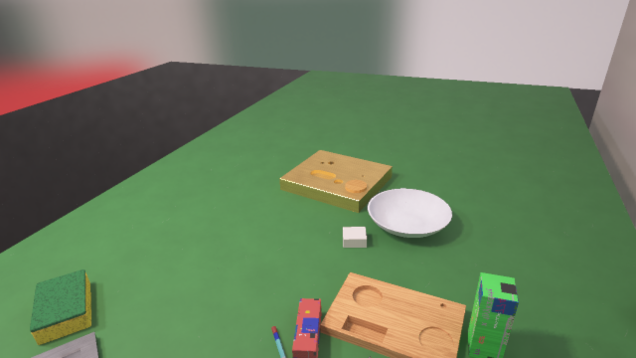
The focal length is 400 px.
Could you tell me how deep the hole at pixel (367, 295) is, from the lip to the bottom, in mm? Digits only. 10
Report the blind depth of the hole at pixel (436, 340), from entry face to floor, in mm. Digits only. 3
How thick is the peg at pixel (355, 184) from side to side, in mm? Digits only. 49
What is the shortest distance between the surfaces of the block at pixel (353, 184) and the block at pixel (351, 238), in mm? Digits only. 81
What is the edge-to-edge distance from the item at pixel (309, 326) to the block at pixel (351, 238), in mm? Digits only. 166
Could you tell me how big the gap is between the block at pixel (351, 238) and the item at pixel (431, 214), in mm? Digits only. 21
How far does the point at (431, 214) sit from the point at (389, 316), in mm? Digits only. 307
